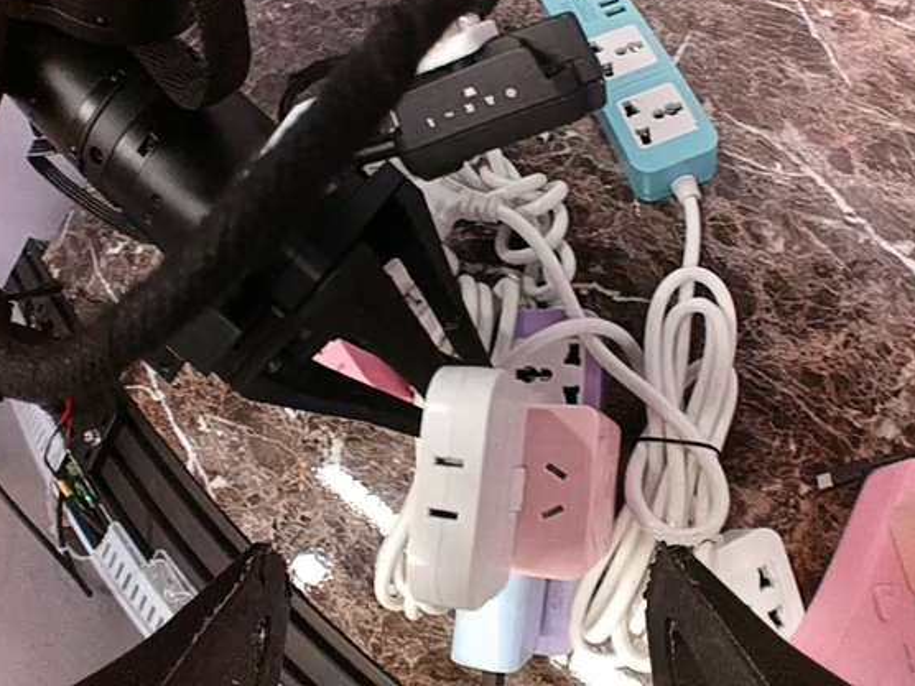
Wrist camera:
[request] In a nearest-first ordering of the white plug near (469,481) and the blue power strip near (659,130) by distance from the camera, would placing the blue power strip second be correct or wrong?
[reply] correct
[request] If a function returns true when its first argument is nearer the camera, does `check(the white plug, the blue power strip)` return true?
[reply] yes
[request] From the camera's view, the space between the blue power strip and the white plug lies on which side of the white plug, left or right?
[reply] right
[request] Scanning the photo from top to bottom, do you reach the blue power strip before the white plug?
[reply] yes
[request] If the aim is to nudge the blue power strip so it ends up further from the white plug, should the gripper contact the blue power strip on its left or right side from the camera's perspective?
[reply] left
